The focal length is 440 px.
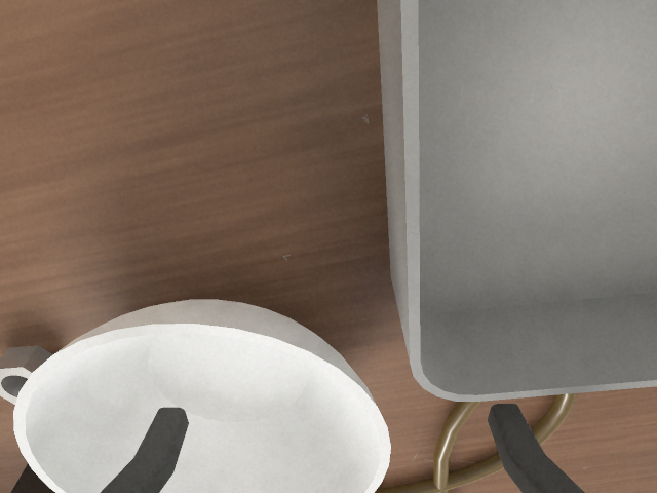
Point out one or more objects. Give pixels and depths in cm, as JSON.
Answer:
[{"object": "bowl", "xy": [225, 399], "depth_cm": 16.6}, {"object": "nut", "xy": [18, 366], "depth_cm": 14.7}]

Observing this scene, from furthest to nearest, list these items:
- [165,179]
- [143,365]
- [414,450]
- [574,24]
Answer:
[414,450]
[143,365]
[165,179]
[574,24]

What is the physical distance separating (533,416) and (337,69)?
157 millimetres

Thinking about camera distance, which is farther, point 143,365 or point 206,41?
point 143,365

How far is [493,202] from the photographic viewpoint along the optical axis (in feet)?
0.405

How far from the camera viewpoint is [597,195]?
123 mm

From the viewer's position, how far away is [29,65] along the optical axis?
0.105 m

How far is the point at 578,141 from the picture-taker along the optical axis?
0.114m

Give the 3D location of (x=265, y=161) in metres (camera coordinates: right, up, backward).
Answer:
(-0.017, 0.023, -0.119)

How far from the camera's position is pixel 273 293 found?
0.472ft

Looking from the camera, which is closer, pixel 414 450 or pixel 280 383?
pixel 280 383

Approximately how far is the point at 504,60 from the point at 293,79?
0.165 ft

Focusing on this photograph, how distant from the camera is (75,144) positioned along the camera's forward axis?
11.6cm

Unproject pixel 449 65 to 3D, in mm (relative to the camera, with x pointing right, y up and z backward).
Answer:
(28, 43, -104)

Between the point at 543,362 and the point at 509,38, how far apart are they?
0.085 metres

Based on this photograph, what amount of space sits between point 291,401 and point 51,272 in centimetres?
9.3

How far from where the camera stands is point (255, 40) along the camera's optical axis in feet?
0.338

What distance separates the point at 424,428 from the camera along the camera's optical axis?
184 mm
